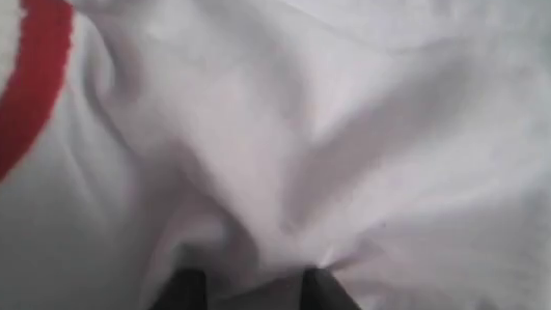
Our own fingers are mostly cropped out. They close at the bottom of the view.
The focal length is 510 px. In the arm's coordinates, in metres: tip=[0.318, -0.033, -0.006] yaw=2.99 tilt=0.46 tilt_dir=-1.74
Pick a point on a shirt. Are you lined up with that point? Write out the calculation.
Shirt: pixel (336, 92)
Going straight down, the gripper lands at: (257, 307)
Error right in the image ~ 0.018 m
Error up in the image ~ 0.052 m
Image right, in the arm's axes = (cos(yaw), sin(yaw)) = (cos(2.99), sin(2.99)) = (-0.989, 0.151)
Image up, in the arm's axes = (-sin(yaw), cos(yaw)) = (-0.151, -0.989)
Move = error right * image right + error up * image up = 0.018 * (-0.989, 0.151) + 0.052 * (-0.151, -0.989) = (-0.026, -0.049) m
Goal = tip + move = (0.318, -0.033) + (-0.026, -0.049) = (0.292, -0.082) m
Distance to move = sqrt((-0.026)**2 + (-0.049)**2) = 0.055 m
Lined up (within 0.02 m)? 0.055 >= 0.02, so no
